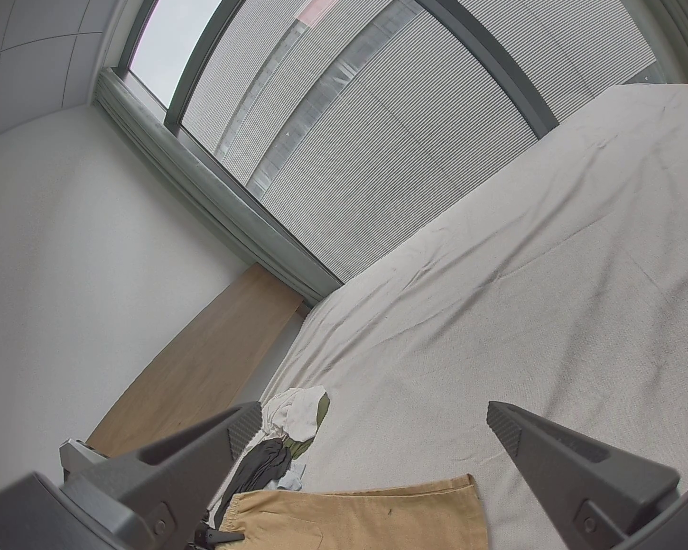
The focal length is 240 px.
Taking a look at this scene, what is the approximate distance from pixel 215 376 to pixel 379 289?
836 millimetres

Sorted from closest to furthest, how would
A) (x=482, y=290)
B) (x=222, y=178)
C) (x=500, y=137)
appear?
(x=482, y=290) < (x=500, y=137) < (x=222, y=178)

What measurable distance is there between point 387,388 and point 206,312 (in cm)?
105.9

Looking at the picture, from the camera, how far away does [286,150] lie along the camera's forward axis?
4.114 ft

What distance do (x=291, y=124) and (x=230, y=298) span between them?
0.973 m

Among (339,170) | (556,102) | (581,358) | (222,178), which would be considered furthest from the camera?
(222,178)

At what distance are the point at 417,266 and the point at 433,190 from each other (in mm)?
545

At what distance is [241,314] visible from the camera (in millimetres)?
1275

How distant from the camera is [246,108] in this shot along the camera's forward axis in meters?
1.190

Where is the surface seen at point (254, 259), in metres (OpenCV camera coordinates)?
(-0.558, -0.100, 1.498)

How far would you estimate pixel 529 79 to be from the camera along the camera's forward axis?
0.628 metres

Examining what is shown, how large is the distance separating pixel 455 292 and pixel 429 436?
30.6cm

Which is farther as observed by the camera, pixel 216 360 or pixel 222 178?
pixel 222 178

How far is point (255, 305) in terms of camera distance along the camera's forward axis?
53.53 inches

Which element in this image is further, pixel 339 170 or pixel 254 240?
pixel 254 240

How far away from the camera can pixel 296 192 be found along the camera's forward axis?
1365 mm

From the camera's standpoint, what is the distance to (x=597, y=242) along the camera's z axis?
256 millimetres

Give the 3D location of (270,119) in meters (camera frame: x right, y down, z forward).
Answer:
(-0.412, -0.834, 1.187)

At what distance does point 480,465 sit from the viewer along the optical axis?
0.201 m

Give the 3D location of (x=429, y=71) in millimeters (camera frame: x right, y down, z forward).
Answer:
(347, -901, 851)

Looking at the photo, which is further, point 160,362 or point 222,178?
point 222,178

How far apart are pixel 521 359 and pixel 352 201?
1.155 meters

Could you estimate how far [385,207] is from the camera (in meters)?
1.238
